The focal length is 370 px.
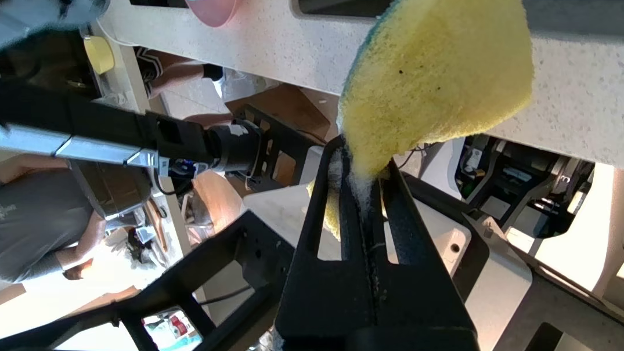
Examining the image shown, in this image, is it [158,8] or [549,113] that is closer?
[549,113]

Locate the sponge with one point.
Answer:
(440, 59)

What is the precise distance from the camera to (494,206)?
3.326 ft

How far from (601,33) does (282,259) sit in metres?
0.323

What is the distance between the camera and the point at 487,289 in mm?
449

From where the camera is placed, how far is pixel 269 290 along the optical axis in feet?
1.014

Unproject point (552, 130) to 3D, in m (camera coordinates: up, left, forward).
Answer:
(0.041, -0.218, 0.331)

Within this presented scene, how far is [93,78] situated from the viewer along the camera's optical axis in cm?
128.4

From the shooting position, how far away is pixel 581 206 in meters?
0.939

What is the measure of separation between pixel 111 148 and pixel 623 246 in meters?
1.152

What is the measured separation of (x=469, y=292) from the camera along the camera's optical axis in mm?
465

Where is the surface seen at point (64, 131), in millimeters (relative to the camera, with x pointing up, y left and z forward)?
(47, 265, 401)

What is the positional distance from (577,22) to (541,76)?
0.067 m

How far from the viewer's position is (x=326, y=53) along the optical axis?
499 millimetres

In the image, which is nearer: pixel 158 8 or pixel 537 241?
pixel 158 8

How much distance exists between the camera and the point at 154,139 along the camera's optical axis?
516mm

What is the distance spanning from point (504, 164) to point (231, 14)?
0.839 metres
